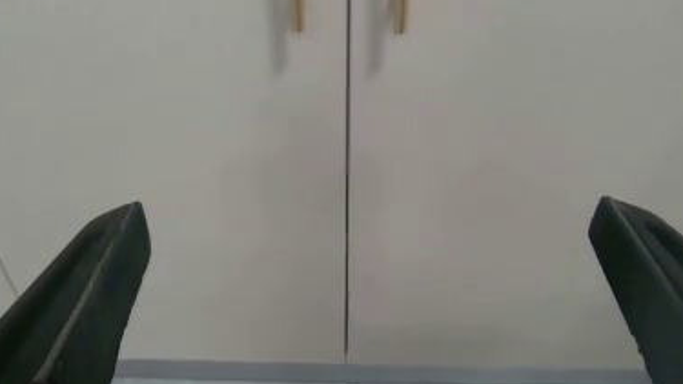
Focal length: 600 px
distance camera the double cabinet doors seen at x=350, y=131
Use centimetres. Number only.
56.6

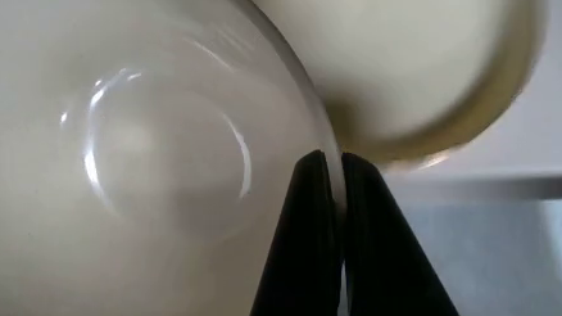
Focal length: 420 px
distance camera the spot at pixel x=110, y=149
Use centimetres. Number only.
19.4

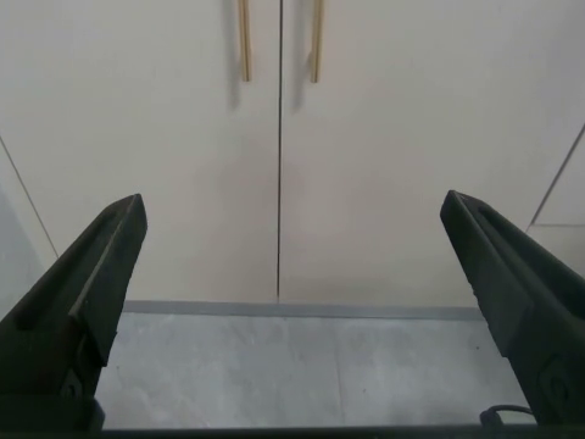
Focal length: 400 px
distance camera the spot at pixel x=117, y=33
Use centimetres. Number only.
45.9

